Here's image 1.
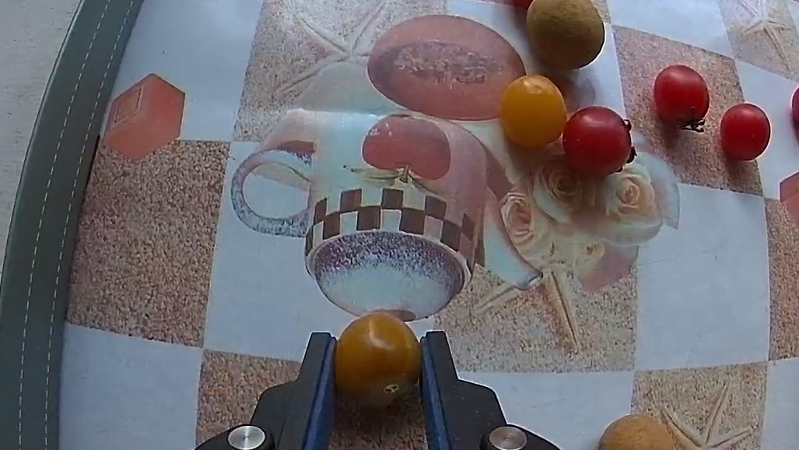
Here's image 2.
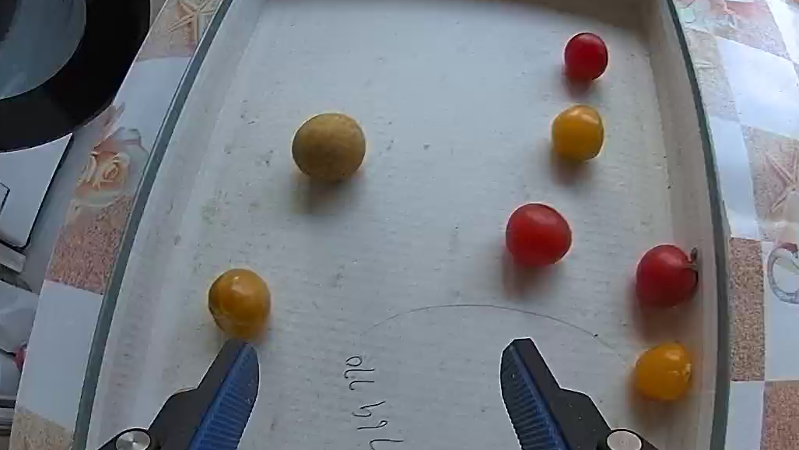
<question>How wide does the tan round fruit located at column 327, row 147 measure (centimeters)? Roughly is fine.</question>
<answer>3</answer>
